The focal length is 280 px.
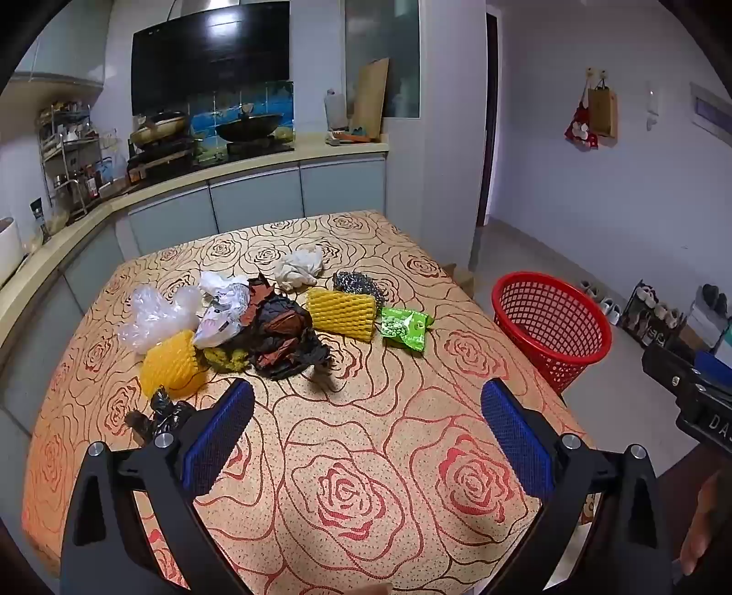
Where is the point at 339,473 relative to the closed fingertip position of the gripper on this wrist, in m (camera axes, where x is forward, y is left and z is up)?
(0.056, 0.020, -0.093)

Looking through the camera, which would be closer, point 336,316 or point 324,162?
point 336,316

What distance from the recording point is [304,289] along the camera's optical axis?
38.2 cm

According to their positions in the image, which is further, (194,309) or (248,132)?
(248,132)

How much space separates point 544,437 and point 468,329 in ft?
0.844

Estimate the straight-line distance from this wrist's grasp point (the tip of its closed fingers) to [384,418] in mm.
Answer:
116

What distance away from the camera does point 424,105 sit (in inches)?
30.90

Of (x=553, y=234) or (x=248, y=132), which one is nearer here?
(x=248, y=132)

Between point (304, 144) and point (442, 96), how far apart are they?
67.6 cm

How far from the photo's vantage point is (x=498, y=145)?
1.966m

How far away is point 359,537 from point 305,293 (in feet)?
0.983

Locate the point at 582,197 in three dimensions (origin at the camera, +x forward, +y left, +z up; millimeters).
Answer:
(1442, -1523, 754)

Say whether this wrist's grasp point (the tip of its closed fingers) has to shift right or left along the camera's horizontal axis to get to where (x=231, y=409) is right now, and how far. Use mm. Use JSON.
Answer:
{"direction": "left", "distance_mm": 45}

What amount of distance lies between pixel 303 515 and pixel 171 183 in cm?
110.8

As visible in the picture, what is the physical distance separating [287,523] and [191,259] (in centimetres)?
49.6

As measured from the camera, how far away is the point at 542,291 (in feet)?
1.402

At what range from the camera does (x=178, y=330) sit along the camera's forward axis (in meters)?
0.269

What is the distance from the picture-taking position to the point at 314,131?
139.2 centimetres

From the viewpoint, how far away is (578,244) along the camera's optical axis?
1.606m

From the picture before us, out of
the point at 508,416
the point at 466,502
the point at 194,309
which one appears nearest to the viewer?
the point at 508,416

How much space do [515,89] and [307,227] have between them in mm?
2258

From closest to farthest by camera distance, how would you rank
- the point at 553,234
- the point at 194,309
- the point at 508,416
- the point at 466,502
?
the point at 508,416 < the point at 466,502 < the point at 194,309 < the point at 553,234

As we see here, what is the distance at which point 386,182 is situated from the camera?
46.54 inches

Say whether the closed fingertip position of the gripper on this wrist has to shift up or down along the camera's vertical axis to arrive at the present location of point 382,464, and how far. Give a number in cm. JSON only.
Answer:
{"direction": "down", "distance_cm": 8.9}

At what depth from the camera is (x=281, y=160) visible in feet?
3.106

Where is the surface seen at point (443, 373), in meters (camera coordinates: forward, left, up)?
(0.264, -0.076, -0.068)

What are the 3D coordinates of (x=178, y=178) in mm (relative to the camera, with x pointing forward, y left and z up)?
(804, 696, 469)
